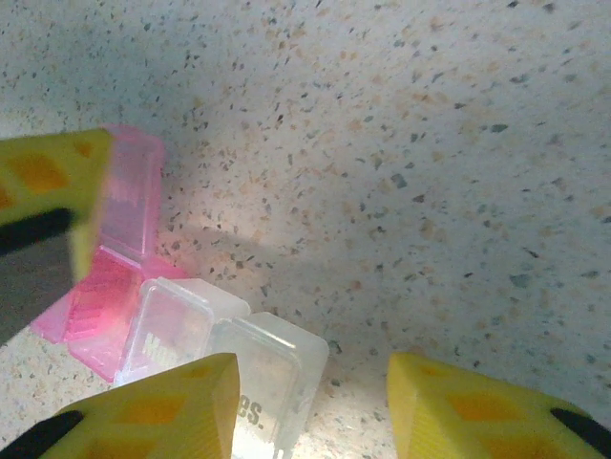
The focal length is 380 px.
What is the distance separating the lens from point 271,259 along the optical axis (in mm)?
122

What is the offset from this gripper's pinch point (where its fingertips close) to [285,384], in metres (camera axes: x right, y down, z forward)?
(-0.007, 0.005, 0.006)

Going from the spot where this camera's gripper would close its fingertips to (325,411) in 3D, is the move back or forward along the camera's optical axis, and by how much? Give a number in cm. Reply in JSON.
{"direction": "forward", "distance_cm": 1.9}

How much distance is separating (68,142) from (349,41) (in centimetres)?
8.4

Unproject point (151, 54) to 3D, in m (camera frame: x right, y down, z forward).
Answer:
(-0.062, -0.071, 0.148)

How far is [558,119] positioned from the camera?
3.56 inches

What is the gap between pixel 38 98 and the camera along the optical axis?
17.8cm

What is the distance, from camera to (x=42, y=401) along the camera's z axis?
167 millimetres

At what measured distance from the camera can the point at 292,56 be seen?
0.399ft

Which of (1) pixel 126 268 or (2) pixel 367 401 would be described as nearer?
(2) pixel 367 401

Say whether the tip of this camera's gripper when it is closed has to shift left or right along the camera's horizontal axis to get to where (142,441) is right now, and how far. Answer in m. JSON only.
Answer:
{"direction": "left", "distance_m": 0.026}

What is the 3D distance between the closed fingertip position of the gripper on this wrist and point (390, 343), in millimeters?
25

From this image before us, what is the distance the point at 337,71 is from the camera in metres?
0.12

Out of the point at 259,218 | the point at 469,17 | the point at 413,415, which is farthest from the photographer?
the point at 259,218

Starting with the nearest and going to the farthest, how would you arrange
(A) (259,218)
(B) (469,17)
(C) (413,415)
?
(C) (413,415)
(B) (469,17)
(A) (259,218)

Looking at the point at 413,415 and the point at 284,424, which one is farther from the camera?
the point at 284,424

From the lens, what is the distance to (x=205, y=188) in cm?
13.4

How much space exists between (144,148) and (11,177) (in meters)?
0.07

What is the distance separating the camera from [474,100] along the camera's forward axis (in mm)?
98

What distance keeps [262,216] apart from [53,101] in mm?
127

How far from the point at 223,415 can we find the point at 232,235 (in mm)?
63

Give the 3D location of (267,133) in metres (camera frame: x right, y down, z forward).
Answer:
(-0.013, -0.033, 0.124)

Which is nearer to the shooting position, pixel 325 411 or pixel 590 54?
pixel 590 54

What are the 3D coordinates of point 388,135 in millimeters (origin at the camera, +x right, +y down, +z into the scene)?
(23, -28, 108)

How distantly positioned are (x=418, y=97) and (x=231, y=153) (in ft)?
0.21

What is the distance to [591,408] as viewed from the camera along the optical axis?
0.09 meters

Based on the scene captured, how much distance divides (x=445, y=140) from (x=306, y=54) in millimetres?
53
